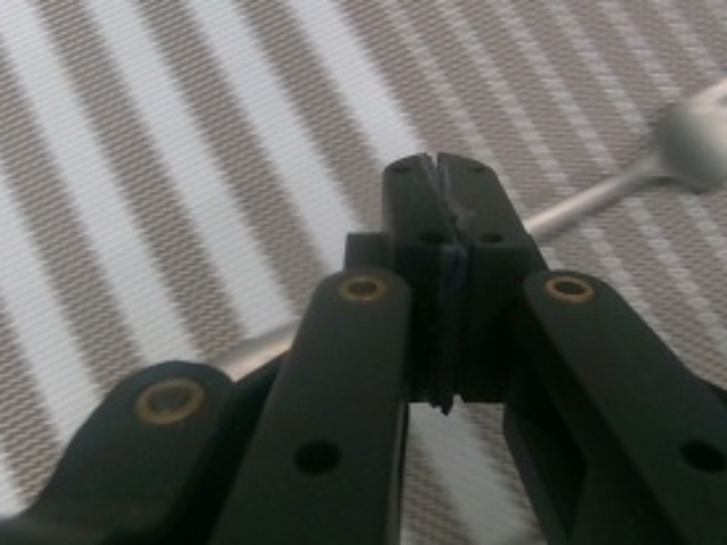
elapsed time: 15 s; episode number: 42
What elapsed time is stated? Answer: 15 s
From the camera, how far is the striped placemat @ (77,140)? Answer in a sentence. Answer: The camera is 0.135 metres from the striped placemat @ (77,140).
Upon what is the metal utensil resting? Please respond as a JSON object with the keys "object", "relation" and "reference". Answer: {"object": "metal utensil", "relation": "on", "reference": "striped woven surface"}
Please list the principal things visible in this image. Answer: Gripper, metal utensil, striped woven surface
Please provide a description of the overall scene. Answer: A dark gripper with its jaws together is seen from above, over a woven surface with grey-brown and white stripes. A slender metal utensil lies diagonally across the surface, partly hidden behind the gripper. The image is somewhat blurred.
